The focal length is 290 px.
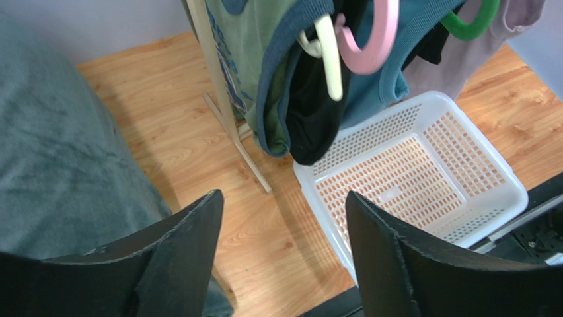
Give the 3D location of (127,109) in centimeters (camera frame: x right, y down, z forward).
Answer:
(-35.5, -11.5, 63.4)

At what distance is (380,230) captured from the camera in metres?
0.092

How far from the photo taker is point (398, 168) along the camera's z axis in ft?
1.980

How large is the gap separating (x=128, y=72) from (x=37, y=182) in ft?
1.450

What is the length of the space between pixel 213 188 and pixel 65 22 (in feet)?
1.532

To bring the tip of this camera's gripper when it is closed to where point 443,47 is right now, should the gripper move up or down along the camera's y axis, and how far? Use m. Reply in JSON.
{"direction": "up", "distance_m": 0.198}

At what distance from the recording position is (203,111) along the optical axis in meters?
0.641

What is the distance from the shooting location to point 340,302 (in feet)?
1.661

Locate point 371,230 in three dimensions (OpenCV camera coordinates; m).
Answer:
(0.030, 0.025, 0.102)

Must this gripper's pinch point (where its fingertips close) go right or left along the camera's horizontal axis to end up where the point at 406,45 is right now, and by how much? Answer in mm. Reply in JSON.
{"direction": "right", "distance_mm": 137}

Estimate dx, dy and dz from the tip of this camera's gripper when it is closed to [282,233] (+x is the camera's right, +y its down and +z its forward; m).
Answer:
(-0.006, 0.121, 0.399)

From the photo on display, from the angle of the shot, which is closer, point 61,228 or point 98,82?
point 61,228

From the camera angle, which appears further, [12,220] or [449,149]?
[449,149]

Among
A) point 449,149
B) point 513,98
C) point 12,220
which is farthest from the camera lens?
point 513,98

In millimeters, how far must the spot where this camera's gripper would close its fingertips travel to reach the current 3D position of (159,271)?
83

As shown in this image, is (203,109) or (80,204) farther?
(203,109)

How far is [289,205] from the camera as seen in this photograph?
0.570 metres

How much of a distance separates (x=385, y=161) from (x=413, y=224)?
139mm

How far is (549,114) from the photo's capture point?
67.9cm

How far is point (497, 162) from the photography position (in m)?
0.508

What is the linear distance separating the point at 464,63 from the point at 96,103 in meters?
0.621

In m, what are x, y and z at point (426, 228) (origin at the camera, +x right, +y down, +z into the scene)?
(0.276, 0.133, 0.557)

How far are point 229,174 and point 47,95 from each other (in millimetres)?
314

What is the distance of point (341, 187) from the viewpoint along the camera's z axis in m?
0.583

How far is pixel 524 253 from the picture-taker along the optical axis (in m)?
0.551

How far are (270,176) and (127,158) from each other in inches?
10.34

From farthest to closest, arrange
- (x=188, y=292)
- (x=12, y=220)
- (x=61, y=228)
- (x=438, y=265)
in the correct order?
(x=61, y=228) → (x=12, y=220) → (x=188, y=292) → (x=438, y=265)
